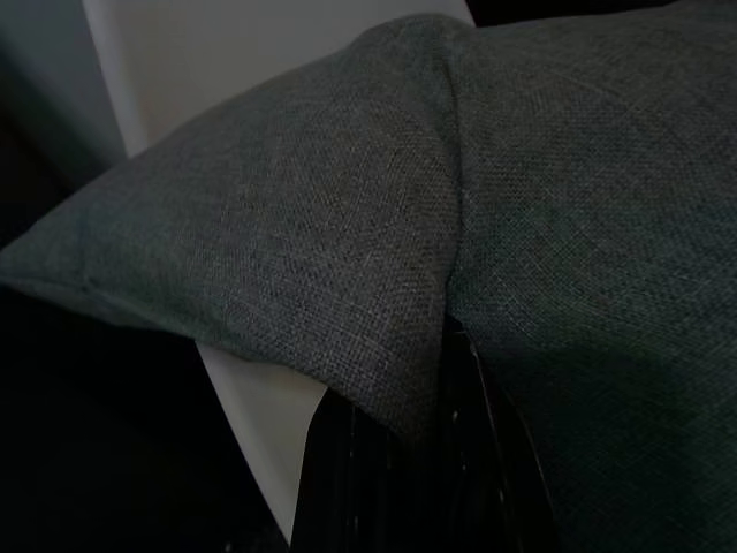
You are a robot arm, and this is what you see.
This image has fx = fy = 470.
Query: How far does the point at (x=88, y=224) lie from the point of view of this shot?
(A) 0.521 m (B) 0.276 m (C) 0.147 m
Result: (C) 0.147 m
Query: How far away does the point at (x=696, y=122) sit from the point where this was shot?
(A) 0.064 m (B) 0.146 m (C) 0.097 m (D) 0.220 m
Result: (C) 0.097 m
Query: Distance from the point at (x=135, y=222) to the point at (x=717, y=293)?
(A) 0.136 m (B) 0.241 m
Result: (A) 0.136 m
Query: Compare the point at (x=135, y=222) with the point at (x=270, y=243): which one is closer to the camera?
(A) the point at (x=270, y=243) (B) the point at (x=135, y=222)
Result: (A) the point at (x=270, y=243)
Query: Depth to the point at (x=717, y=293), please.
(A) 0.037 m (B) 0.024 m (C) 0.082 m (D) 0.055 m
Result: (C) 0.082 m
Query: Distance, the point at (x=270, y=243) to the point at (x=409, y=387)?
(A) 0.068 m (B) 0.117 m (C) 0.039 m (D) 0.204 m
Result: (C) 0.039 m
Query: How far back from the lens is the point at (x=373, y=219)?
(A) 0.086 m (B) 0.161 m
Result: (A) 0.086 m
